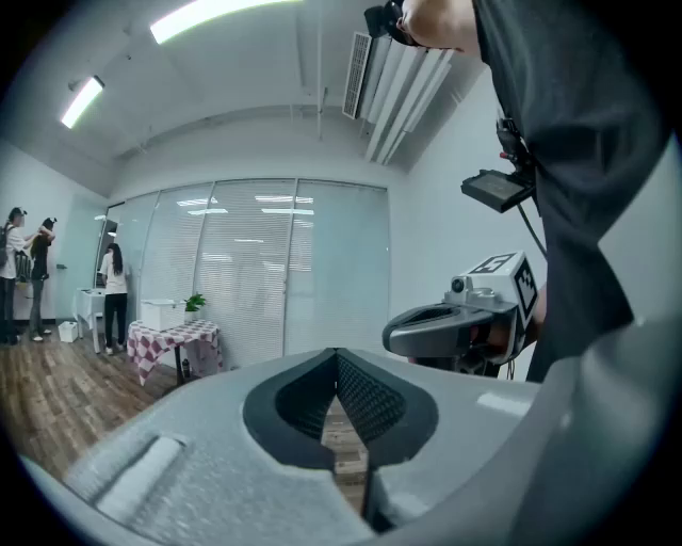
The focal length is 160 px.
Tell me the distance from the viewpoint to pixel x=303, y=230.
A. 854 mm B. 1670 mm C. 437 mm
B
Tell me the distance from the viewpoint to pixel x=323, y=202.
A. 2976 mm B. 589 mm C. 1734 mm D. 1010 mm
C
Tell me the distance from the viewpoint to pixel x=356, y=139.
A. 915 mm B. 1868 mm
B
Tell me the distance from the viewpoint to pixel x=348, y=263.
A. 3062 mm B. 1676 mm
B
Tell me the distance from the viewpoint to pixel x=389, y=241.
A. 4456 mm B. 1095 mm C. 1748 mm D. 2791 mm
C
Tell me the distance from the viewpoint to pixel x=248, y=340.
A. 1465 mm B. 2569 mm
A
